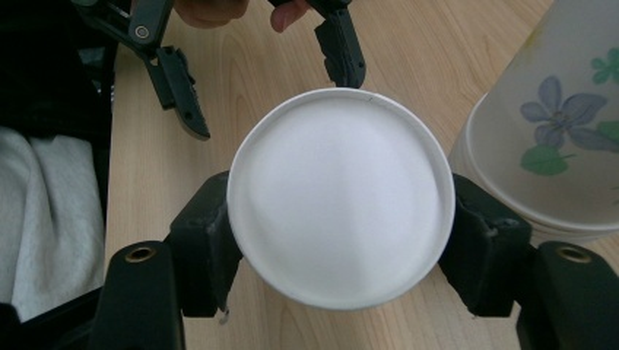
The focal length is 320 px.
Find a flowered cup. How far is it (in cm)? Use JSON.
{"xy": [536, 150], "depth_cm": 10.2}
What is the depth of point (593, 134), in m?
0.088
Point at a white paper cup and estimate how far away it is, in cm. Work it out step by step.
Location: (342, 197)
Endpoints: (228, 199), (454, 199)
Apparent size = 454 - 228 = 226 px
Physical size ≈ 5.4 cm
Distance = focal length * physical size / apparent size = 320 * 5.4 / 226 = 7.6 cm
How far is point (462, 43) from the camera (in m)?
0.284
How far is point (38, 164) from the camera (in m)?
0.288
